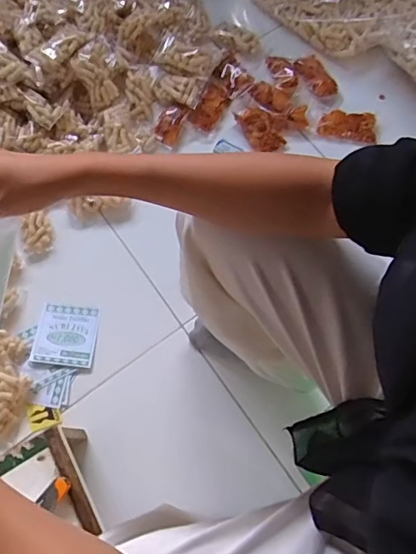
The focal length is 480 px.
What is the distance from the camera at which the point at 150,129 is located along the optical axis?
894 millimetres

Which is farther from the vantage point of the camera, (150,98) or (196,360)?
(150,98)

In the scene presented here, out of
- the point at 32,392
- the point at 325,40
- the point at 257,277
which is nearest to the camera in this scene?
the point at 257,277

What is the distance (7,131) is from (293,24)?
1.943 ft

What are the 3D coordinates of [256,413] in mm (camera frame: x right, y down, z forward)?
(73, 207, 752)

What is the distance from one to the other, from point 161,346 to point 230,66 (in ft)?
1.815

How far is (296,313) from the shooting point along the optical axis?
457mm

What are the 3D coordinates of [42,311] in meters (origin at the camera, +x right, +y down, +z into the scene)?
(-0.275, 0.057, 0.801)

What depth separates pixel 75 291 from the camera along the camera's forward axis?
2.688ft

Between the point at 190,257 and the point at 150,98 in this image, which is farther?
the point at 150,98

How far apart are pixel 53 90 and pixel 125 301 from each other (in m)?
0.410

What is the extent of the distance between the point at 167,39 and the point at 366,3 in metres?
0.437

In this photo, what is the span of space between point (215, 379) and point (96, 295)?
0.244 meters

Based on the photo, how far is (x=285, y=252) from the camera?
42.4cm

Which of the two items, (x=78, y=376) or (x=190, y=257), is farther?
(x=78, y=376)

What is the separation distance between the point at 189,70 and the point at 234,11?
0.216m

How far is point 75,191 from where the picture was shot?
0.374m

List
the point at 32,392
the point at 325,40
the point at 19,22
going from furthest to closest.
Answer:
1. the point at 325,40
2. the point at 19,22
3. the point at 32,392

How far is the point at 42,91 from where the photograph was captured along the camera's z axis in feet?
2.796

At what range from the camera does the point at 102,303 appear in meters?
0.813

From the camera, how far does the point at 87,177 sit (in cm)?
36.9

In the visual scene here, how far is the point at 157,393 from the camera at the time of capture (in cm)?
77.1

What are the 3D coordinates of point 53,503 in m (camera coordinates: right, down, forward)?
(-0.175, 0.255, 0.557)
